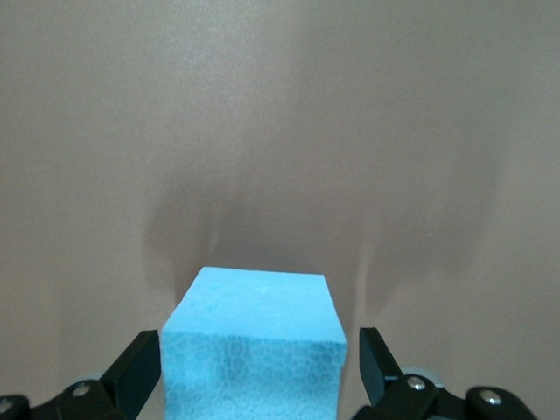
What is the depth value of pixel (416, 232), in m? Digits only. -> 0.162
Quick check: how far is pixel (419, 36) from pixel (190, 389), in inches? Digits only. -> 6.5
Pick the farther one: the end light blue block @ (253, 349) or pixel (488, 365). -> pixel (488, 365)
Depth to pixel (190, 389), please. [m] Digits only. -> 0.107
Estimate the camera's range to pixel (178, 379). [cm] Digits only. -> 10.7
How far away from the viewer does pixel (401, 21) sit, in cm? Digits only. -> 14.6
